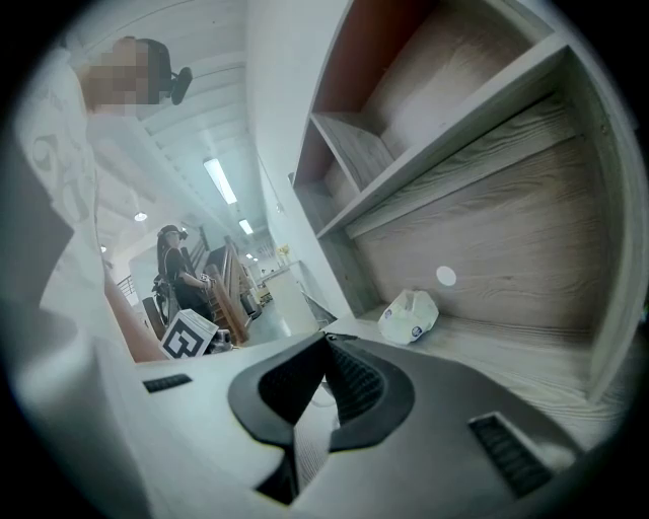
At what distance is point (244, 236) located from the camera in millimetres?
3369

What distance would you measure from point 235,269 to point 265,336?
5.743ft

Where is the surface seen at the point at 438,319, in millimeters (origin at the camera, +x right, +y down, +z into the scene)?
(293, 166, 324)

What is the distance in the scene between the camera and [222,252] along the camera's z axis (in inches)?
124.49

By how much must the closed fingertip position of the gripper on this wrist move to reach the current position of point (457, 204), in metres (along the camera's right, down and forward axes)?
(0.242, -0.144, 0.107)

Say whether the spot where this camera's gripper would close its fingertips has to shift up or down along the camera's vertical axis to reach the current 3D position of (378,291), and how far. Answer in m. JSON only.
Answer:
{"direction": "down", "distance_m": 0.088}

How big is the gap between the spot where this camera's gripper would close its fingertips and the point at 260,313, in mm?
3668

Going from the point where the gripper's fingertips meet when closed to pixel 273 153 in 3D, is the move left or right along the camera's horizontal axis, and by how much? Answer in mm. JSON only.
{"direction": "left", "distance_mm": 406}

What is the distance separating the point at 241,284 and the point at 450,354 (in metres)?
3.635

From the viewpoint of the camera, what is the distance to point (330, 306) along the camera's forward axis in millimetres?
1518

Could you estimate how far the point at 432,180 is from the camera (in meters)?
0.227

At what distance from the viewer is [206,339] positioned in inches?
6.17

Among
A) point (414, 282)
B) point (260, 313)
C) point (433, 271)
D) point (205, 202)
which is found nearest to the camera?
point (433, 271)

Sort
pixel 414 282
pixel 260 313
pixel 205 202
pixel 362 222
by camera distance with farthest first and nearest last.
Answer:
pixel 260 313, pixel 205 202, pixel 362 222, pixel 414 282

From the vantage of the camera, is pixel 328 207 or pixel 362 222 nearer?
pixel 362 222

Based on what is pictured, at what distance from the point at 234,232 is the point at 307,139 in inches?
141.19

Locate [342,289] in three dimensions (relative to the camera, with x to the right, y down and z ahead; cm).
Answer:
(6.4, 12.5, 55.2)

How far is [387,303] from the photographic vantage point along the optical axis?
54.6 centimetres

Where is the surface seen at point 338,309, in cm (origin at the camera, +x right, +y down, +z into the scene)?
(11.7, 47.7, 129.8)

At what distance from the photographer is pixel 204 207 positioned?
234.2 centimetres

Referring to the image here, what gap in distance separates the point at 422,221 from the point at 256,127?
69.43 inches

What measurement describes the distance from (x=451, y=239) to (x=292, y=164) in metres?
0.881

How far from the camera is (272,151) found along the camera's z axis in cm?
106.6

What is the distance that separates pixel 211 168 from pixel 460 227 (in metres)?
2.302

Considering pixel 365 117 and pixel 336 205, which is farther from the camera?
pixel 336 205

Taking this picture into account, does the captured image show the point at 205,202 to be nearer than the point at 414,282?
No

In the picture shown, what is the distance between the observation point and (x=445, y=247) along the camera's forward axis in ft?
0.888
